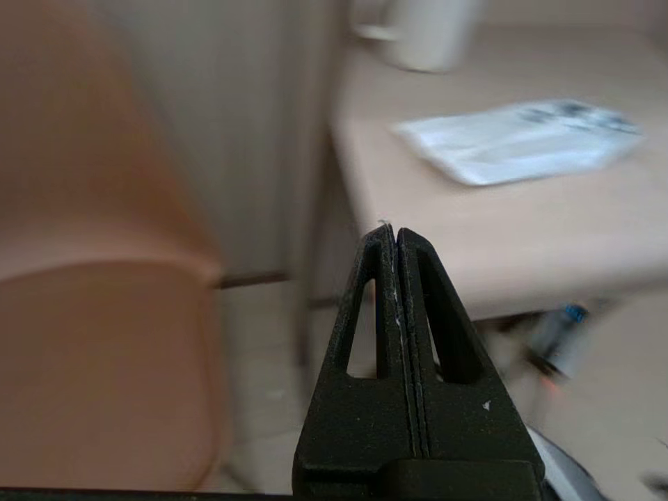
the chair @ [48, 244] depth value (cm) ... 67.3
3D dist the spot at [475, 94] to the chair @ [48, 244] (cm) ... 61.8
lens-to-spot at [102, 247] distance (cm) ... 68.6
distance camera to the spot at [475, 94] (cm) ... 48.7
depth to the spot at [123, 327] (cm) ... 64.4
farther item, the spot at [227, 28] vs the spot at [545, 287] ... spot at [227, 28]
